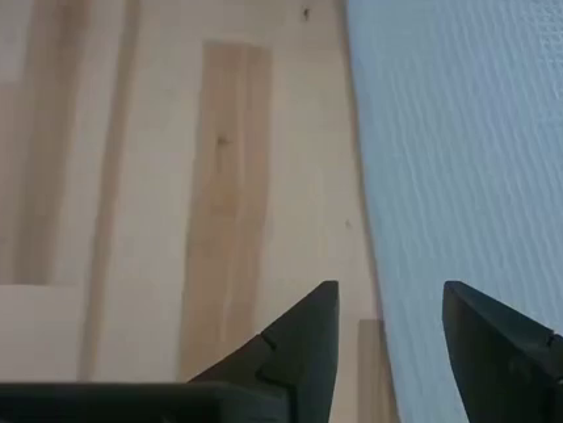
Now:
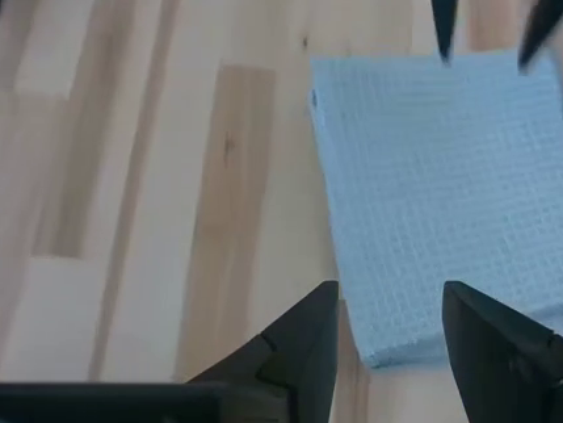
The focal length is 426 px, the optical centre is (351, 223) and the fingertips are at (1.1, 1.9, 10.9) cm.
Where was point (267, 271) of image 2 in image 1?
[276, 276]
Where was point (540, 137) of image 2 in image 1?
out of view
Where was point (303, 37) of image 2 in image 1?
[304, 8]
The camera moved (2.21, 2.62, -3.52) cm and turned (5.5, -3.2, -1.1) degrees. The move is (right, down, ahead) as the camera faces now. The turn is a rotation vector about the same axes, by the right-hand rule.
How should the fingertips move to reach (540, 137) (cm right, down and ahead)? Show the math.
In image 1: out of view, so can't triangulate
Estimated depth: about 30.3 cm
Right of the camera = (x - centre x) * depth / focal length = (540 - 351) * 30.3 / 426 = 13.4 cm
Down from the camera = (y - centre y) * depth / focal length = (137 - 223) * 30.3 / 426 = -6.1 cm
From the fingertips = (right, down, depth) - fingertips = (13.4, -6.1, 30.3) - (1.1, 1.9, 10.9) = (12.3, -8.0, 19.4) cm
If I closed now, would that point be between the fingertips? no
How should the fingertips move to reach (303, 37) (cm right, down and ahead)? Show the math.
In image 1: (304, 8)
Lens distortion: small
Without the rotation = (304, 8) rotated by (-5.5, 3.2, 1.1) degrees = (333, 57)
Parallax in x = 333 - 303 = 30 px
Pixels from centre = 333 - 351 = -18 px
Depth = (focal length * move right - pixels from centre * move ahead) / parallax = (426 * 2.21 - (-18) * (-3.52)) / 30 = (941.46 - 63.36) / 30 = 878.1 / 30 = 29.3 cm
Right of the camera = (x - centre x) * depth / focal length = (303 - 351) * 29.3 / 426 = -3.3 cm
Down from the camera = (y - centre y) * depth / focal length = (37 - 223) * 29.3 / 426 = -12.8 cm
From the fingertips = (right, down, depth) - fingertips = (-3.3, -12.8, 29.3) - (1.1, 1.9, 10.9) = (-4.4, -14.7, 18.4) cm
If I closed now, would that point be between the fingertips? no
